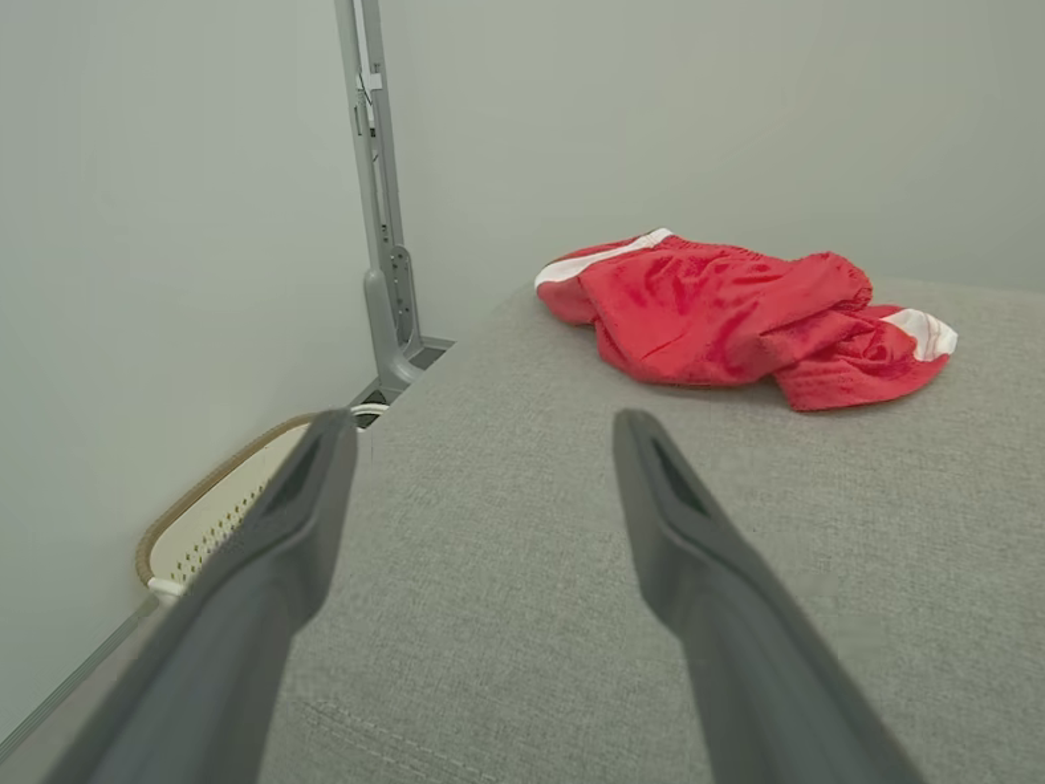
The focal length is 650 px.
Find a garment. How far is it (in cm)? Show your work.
Pixel: (700, 333)
Edge pixels: (537, 292), (952, 350)
Size in the image = √((952 - 537)² + (350 - 292)²) = 419 px
Physical size ≈ 25.6 cm
Distance = focal length × physical size / size in the image = 650 × 25.6 / 419 = 39.7 cm
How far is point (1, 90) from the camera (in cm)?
44.0
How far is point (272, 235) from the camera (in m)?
0.725
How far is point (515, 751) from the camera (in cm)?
23.0
